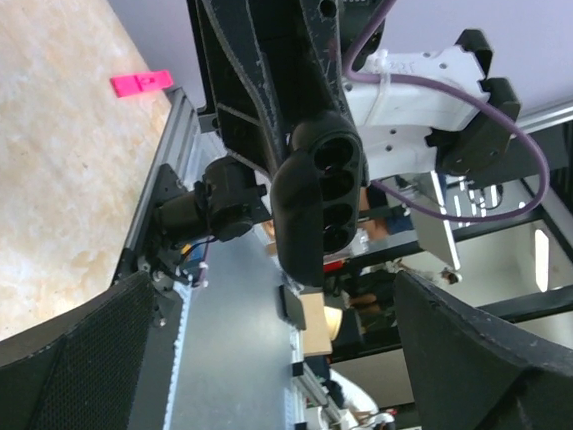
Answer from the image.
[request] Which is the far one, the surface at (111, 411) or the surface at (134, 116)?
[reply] surface at (134, 116)
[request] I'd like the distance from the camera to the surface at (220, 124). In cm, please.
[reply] 22.0
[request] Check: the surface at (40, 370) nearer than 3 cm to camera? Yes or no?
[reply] no
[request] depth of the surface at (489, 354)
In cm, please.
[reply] 8.5
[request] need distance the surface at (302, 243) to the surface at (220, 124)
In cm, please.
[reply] 9.3
